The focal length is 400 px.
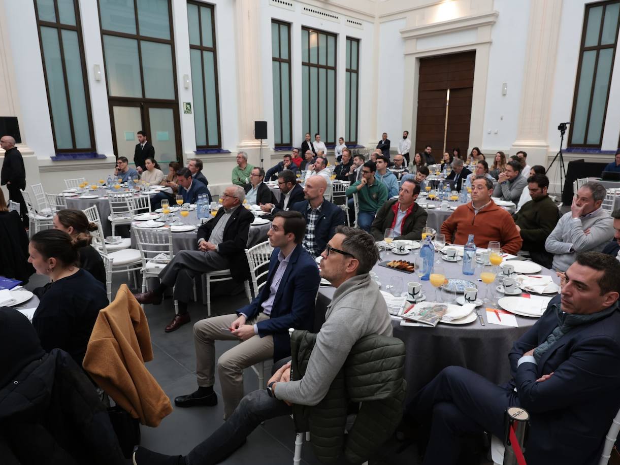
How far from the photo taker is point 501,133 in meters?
11.5

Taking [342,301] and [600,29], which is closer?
[342,301]

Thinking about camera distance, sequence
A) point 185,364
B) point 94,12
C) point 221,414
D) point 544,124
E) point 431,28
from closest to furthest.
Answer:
point 221,414, point 185,364, point 94,12, point 544,124, point 431,28

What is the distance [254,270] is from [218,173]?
8547 mm

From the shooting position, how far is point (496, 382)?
7.22 ft

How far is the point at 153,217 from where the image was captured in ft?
16.1

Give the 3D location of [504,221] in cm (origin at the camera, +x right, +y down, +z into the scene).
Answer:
(174, -10, 351)

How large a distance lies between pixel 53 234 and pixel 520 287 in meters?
2.76

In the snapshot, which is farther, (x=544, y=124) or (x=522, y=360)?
(x=544, y=124)

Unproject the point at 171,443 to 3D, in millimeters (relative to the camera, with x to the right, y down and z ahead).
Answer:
(-821, 1256, 2386)

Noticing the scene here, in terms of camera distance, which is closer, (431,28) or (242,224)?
(242,224)

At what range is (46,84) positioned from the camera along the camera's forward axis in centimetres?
837

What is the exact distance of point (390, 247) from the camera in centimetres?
329

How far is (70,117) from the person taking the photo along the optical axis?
8.80 meters

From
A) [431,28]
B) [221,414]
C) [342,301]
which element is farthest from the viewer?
[431,28]

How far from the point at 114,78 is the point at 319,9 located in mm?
6805

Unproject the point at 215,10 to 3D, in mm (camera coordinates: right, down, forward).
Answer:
(-2452, -5737, 10374)

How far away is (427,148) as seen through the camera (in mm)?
12065

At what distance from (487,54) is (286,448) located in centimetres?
1239

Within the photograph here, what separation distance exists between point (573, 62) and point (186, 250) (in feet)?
35.3

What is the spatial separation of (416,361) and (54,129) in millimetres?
9272

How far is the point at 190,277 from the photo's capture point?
3815 mm

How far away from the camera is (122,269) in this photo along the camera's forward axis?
15.1 feet
